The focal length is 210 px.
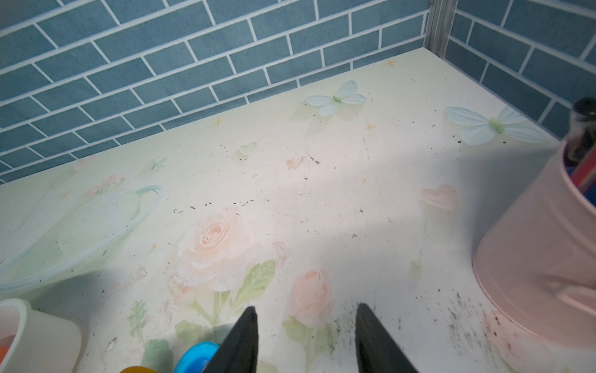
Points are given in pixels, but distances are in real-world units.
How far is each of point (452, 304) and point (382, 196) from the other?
0.398 feet

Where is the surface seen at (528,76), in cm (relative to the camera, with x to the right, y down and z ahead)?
(34.1, -16.3, 31.2)

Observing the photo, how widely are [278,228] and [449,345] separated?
0.193 m

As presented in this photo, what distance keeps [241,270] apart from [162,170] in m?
0.283

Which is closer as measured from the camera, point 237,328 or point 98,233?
point 237,328

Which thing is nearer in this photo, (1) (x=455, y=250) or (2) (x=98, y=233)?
(1) (x=455, y=250)

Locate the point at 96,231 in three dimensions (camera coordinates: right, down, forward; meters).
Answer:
(-0.339, 0.059, 0.346)

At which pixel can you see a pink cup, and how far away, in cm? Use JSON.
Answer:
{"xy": [532, 258], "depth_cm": 13.0}

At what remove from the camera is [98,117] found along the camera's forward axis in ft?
1.601

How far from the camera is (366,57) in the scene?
0.470 m

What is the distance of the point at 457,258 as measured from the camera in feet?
0.665

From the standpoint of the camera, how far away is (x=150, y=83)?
0.449 m

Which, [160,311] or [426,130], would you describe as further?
[426,130]

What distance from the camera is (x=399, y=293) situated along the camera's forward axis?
0.196 meters

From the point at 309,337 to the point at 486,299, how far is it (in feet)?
0.514

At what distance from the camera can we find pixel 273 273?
0.773 feet

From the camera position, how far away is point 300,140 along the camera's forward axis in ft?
1.192

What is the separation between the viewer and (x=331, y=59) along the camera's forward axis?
46.4cm
